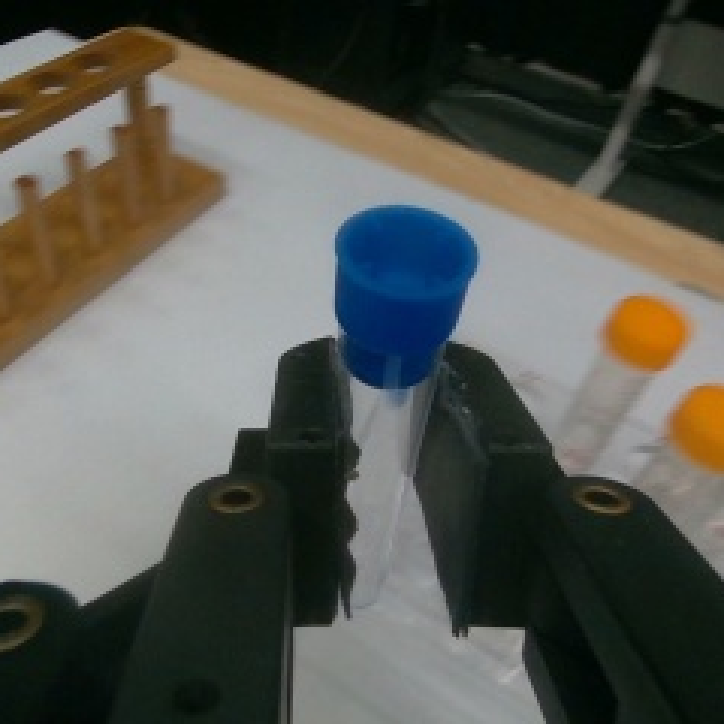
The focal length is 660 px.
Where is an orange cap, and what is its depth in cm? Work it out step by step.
Location: (647, 327)
Edges: (613, 312), (677, 351)
Span in pixels = sqrt((677 - 613)^2 + (351 - 312)^2) = 75 px
Actual span ≈ 1.9 cm
Distance = focal length * actual span / span in pixels = 660 * 1.9 / 75 = 16.7 cm
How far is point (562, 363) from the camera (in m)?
0.335
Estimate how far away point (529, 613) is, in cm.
8.0
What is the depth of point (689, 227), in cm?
153.1
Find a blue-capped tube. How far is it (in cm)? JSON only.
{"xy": [402, 248], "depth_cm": 7.5}
